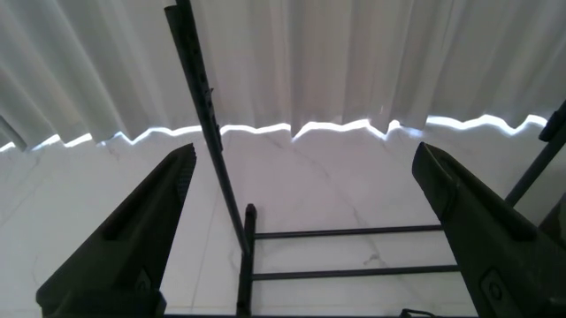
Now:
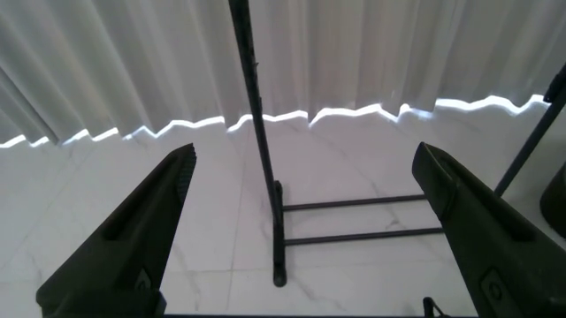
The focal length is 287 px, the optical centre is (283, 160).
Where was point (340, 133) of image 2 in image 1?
[324, 150]
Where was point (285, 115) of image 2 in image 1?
[268, 127]
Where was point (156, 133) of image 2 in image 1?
[132, 140]
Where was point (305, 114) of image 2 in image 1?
[289, 127]
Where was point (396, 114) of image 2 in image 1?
[385, 131]
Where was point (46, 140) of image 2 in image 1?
[12, 146]
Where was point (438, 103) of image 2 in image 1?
[429, 121]
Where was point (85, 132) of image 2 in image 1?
[56, 137]
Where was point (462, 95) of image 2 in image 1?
[455, 114]
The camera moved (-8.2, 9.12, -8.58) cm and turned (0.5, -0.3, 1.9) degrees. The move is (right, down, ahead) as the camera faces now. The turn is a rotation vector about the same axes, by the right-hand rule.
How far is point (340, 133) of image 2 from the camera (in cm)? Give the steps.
Match in image 1: (324, 150)
Lens distortion: small
Without the rotation = (324, 150) rotated by (-0.5, 0.3, -1.9) degrees = (325, 151)
Disparity in y = 151 - 133 = 18 px
Pixels from centre = 151 - 160 = -9 px
Depth = (focal length * move down - pixels from centre * move ahead) / disparity = (287 * 9.12 - (-9) * (-8.58)) / 18 = (2617.44 - 77.22) / 18 = 2540.22 / 18 = 141.1 cm
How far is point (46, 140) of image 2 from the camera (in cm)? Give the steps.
Match in image 1: (12, 146)
Lens distortion: too large to triangulate
Depth: about 153.5 cm
